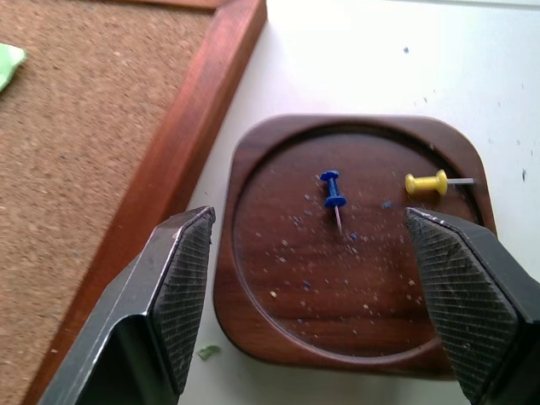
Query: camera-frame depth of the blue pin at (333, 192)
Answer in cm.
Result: 11.9 centimetres
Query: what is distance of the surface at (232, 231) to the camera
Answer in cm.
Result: 11.6 centimetres
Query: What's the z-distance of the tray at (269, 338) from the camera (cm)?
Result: 10.0 centimetres
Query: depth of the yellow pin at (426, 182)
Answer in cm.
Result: 11.8 centimetres
